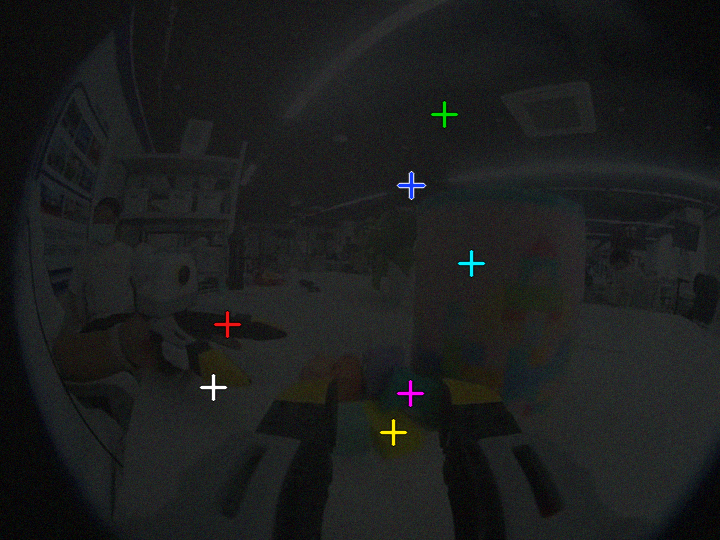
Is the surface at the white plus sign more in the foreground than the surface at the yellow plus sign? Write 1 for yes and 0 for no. 0
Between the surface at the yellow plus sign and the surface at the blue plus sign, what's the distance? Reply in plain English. The distance from the surface at the yellow plus sign to the surface at the blue plus sign is 513.9cm.
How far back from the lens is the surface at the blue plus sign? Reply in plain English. As far as I can tell, the surface at the blue plus sign is 480.5cm from the camera.
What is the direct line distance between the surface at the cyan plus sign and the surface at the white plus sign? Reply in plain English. The straight-line distance between the surface at the cyan plus sign and the surface at the white plus sign is 27.9cm.
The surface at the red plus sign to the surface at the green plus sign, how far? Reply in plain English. The actual distance between the surface at the red plus sign and the surface at the green plus sign is close to 305.7cm.
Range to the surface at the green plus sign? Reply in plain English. From the viewpoint of this photo, the surface at the green plus sign is 231.2cm away.
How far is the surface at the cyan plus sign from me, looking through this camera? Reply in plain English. In this image, the depth of the surface at the cyan plus sign is roughly 17.2cm.
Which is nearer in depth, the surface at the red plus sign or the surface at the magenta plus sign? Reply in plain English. Between the surface at the magenta plus sign and the surface at the red plus sign, the nearer to the camera turns out to be the surface at the magenta plus sign.
